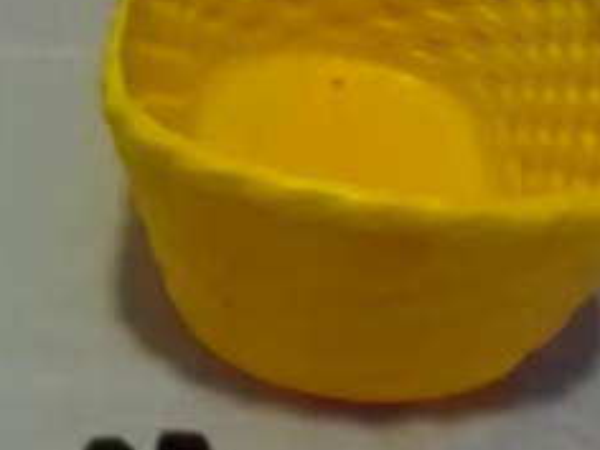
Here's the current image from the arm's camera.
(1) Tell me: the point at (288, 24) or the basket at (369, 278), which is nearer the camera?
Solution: The basket at (369, 278).
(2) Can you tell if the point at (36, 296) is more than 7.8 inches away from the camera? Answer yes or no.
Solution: Yes.
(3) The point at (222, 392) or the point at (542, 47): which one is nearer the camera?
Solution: The point at (222, 392).
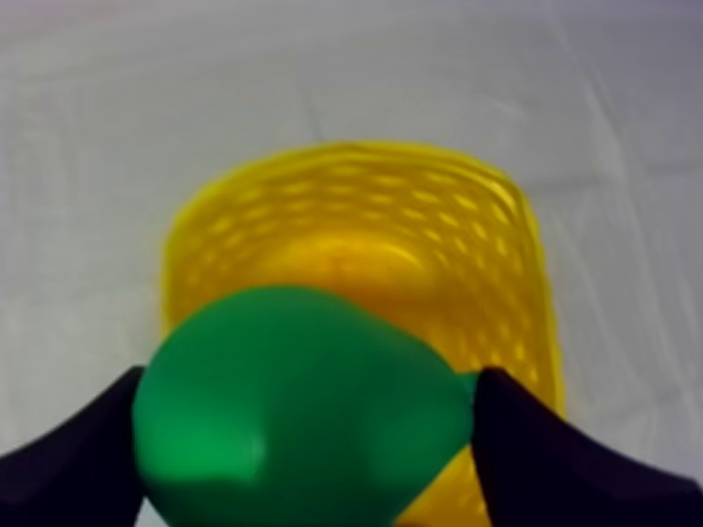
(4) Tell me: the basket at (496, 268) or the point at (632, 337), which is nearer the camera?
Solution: The basket at (496, 268).
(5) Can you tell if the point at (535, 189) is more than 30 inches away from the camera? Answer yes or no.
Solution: No.
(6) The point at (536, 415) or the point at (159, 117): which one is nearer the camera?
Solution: The point at (536, 415).
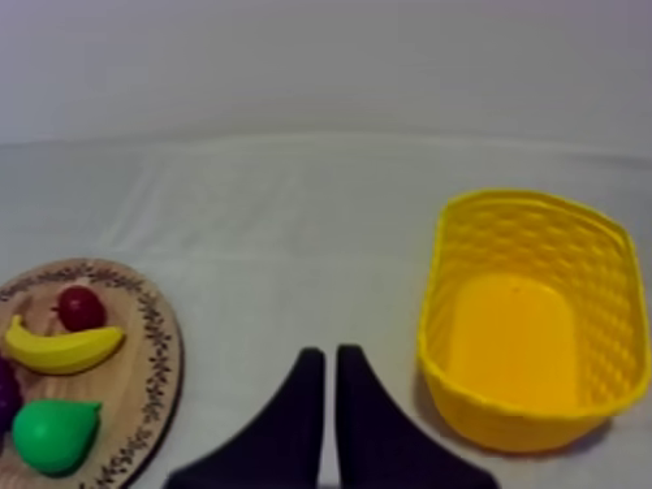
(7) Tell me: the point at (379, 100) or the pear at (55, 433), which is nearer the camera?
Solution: The pear at (55, 433).
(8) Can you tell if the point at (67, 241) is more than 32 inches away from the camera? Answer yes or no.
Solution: No.
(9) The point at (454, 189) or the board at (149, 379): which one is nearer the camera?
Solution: The board at (149, 379).
